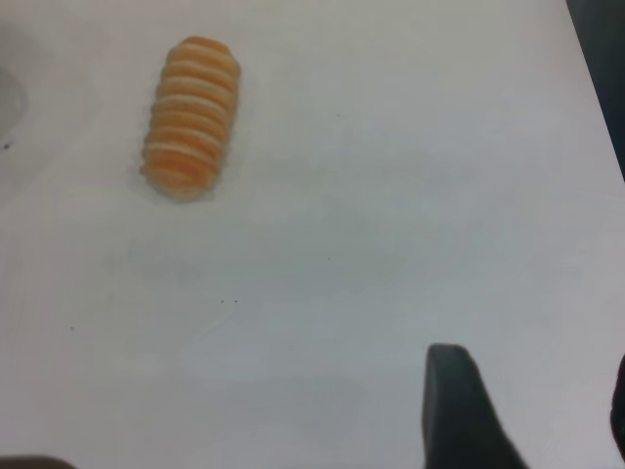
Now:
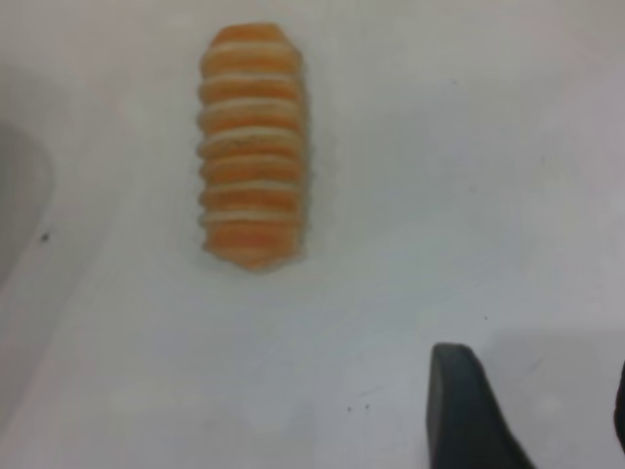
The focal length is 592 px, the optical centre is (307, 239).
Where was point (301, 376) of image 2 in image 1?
[191, 276]
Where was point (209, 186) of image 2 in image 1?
[156, 127]
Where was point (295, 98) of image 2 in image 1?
[232, 92]
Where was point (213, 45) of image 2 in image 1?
[181, 44]
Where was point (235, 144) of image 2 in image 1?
[184, 104]
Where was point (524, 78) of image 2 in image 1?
[382, 123]
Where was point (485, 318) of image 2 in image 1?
[328, 258]
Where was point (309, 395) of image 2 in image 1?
[194, 289]
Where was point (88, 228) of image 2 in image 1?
[44, 147]
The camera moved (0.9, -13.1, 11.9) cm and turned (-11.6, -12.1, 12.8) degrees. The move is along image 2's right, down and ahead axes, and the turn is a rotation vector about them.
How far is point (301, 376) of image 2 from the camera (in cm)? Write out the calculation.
Same point in image 1: (191, 276)
Lens distortion: small
With the camera's turn undone = (191, 276) rotated by (11.6, 12.1, -12.8) degrees = (314, 167)
Parallax in y = 167 − 376 = -209 px
Pixels from centre = 167 − 239 = -72 px
Depth = (focal length × move down − pixels from centre × move ahead) ÷ parallax = (592 × (-13.1) − (-72) × 11.9) ÷ (-209) = (-7755.2 − (-856.8)) ÷ (-209) = -6898.4 ÷ (-209) = 33.0 cm
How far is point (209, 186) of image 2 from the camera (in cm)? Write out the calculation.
Same point in image 1: (156, 127)
Lens distortion: small
With the camera's turn undone = (156, 127) rotated by (11.6, 12.1, -12.8) degrees = (244, 27)
Parallax in y = 27 − 186 = -159 px
Pixels from centre = 27 − 239 = -212 px
Depth = (focal length × move down − pixels from centre × move ahead) ÷ parallax = (592 × (-13.1) − (-212) × 11.9) ÷ (-159) = (-7755.2 − (-2522.8)) ÷ (-159) = -5232.4 ÷ (-159) = 32.9 cm
